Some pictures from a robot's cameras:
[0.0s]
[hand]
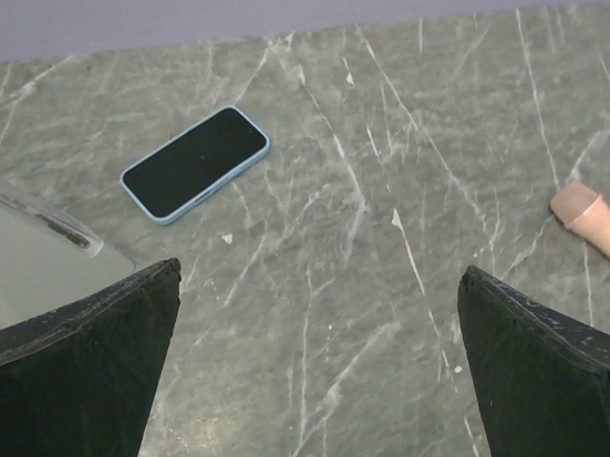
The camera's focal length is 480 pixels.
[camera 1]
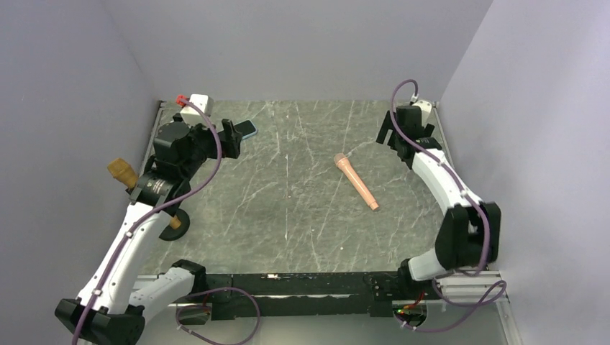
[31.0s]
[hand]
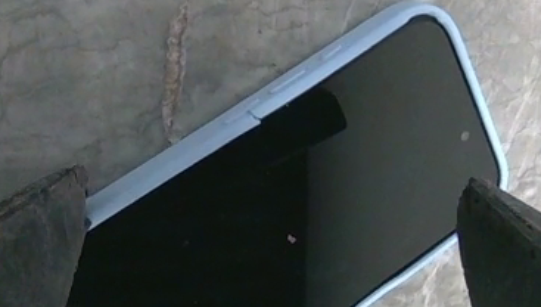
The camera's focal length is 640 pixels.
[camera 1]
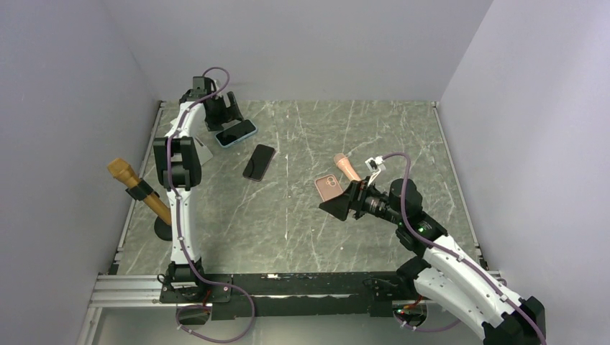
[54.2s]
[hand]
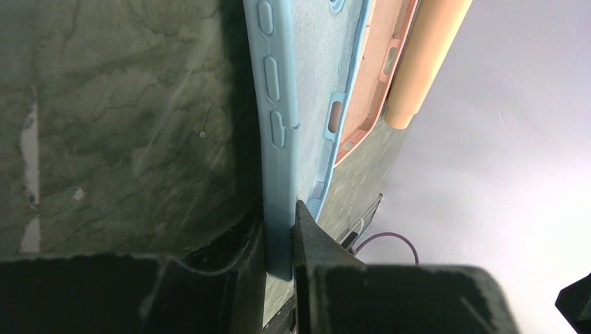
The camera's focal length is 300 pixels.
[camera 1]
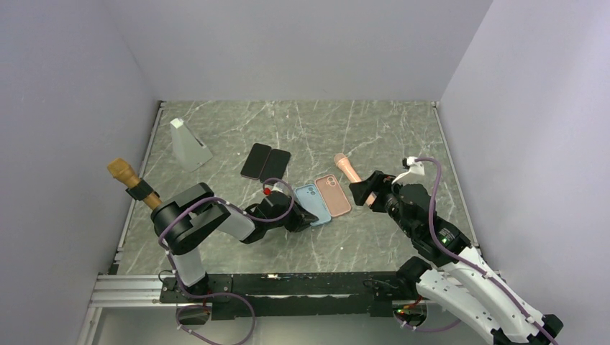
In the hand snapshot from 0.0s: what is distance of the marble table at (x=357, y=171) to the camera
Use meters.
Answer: 0.531 metres
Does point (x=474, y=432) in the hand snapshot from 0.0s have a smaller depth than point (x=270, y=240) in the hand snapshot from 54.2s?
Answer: no
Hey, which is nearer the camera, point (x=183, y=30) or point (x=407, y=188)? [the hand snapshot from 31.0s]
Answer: point (x=183, y=30)
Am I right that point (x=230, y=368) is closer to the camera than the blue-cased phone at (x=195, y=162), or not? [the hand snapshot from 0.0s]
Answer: yes
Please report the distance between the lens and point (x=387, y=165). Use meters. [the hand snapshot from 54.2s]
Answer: 0.534 metres
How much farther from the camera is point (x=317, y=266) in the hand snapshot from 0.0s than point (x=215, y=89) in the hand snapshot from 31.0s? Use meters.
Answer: 0.318 metres
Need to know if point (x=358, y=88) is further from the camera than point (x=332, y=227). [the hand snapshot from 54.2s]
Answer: no
